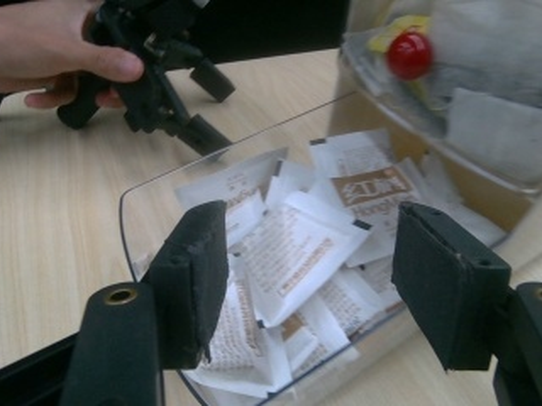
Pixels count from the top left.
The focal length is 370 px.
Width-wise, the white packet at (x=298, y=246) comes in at 1.5 inches.
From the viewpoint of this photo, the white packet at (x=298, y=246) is 6.7 inches away.
